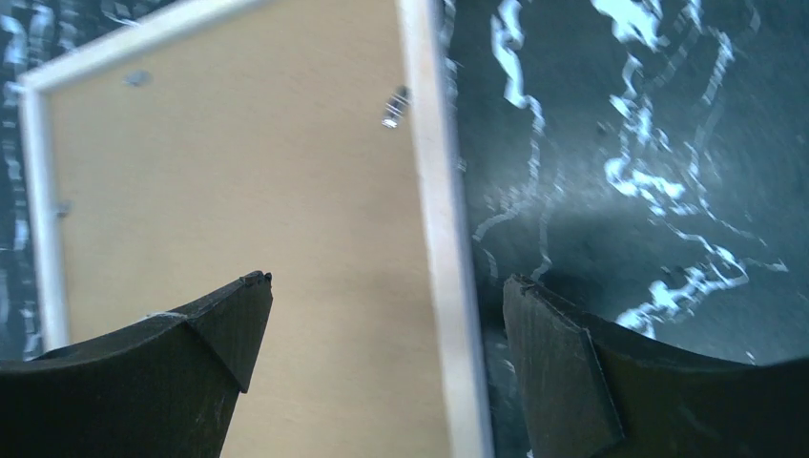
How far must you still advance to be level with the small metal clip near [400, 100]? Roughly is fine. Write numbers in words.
Four inches.
